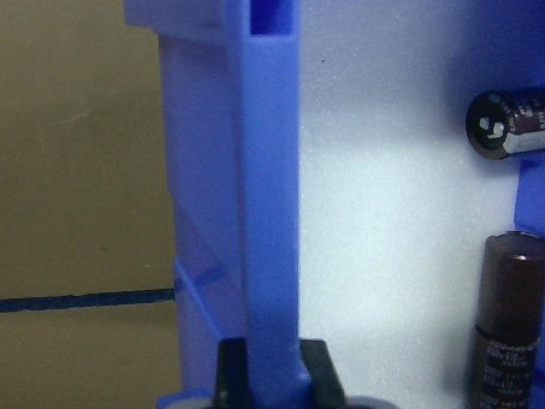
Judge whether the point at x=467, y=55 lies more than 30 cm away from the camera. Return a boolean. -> false
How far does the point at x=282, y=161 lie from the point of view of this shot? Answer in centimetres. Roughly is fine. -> approximately 10 cm
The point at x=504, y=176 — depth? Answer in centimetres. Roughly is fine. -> approximately 24 cm
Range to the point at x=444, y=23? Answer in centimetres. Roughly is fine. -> approximately 21 cm
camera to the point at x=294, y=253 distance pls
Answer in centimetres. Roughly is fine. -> approximately 11 cm
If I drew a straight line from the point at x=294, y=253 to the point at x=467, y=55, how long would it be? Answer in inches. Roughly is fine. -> approximately 6 in
